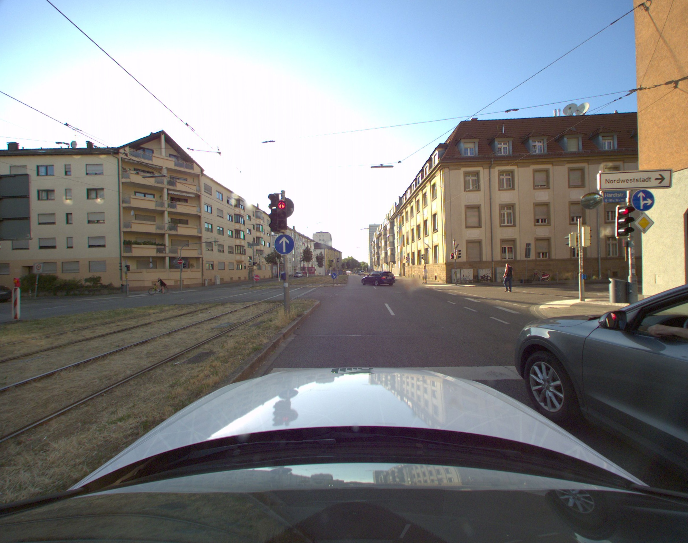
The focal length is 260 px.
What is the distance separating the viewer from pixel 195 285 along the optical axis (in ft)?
112

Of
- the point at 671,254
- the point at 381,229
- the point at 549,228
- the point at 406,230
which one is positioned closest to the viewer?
the point at 671,254

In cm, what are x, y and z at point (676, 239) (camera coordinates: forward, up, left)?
(759, 89, -965)

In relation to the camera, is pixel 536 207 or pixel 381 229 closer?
pixel 536 207

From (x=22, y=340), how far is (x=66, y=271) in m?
34.3

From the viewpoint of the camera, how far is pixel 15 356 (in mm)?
4825

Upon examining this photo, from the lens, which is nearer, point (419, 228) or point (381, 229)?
point (419, 228)

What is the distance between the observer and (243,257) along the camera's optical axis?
47107mm

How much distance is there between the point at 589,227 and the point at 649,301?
12.1 metres

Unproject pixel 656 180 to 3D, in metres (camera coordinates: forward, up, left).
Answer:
(6.97, 2.38, -8.33)

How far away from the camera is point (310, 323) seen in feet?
24.1

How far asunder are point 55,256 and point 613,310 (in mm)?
45172

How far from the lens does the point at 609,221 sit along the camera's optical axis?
80.2 feet

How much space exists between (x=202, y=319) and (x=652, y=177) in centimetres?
1360

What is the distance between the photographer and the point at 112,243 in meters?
29.6

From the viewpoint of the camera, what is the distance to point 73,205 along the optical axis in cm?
2958

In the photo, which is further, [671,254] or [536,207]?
[536,207]

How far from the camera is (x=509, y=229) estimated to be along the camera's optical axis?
24.8m

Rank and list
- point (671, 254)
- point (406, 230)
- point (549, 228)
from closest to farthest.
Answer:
point (671, 254) → point (549, 228) → point (406, 230)

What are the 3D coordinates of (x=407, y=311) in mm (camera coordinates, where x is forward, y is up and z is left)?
(9446, -1502, -2149)

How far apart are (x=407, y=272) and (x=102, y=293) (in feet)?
124

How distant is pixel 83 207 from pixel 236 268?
67.0 feet

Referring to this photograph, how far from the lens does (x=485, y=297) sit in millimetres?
12977
